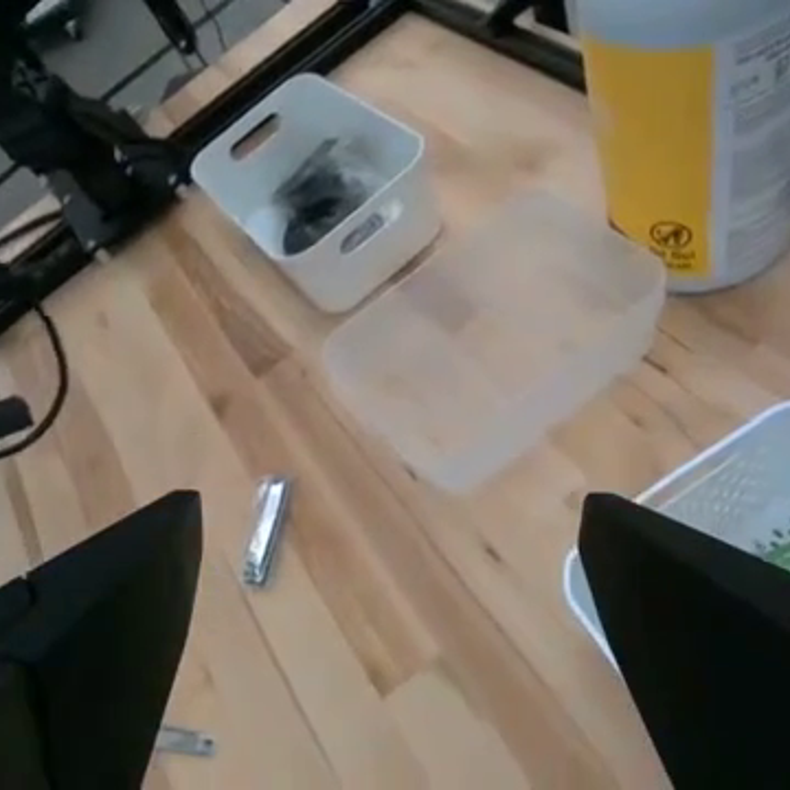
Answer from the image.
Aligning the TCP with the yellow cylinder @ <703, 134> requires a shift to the right.
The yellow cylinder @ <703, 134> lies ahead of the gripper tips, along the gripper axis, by 280 millimeters.
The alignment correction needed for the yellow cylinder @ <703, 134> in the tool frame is 179 millimeters right and 56 millimeters up.
